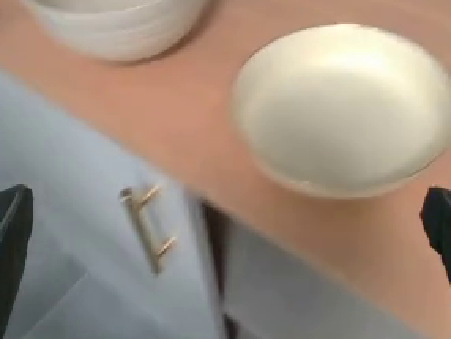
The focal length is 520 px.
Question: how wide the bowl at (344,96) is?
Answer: Probably around 14.0 centimetres.

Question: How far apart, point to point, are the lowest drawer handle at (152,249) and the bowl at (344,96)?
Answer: The distance is about 27.3 centimetres.

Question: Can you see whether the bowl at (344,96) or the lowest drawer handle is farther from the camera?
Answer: The lowest drawer handle, it's more distant.

